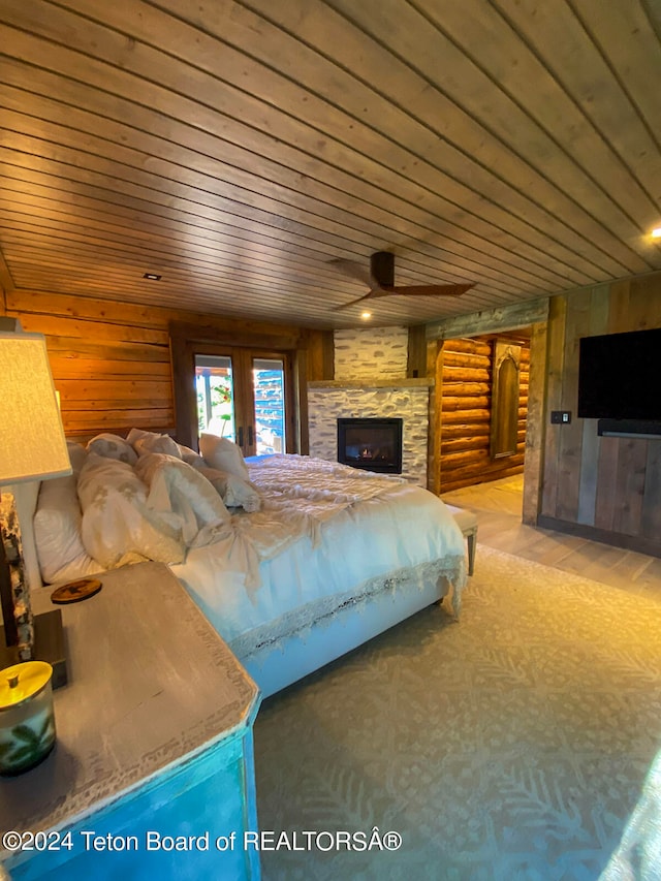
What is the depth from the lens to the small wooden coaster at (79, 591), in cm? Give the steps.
Edges: (50, 598), (102, 585)
True span parallel to the image plane ≈ 17.6 cm
Apparent span = √((102 - 50)² + (598 - 585)²) = 54 px
Focal length ≈ 380 px
Distance = focal length · true span / apparent span = 380 · 17.6 / 54 = 123.9 cm
